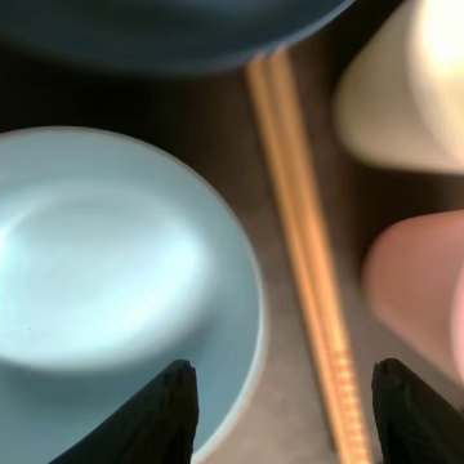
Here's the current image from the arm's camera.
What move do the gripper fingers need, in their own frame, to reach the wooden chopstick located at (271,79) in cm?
0.4 centimetres left, 5.2 centimetres up, 12.4 centimetres forward

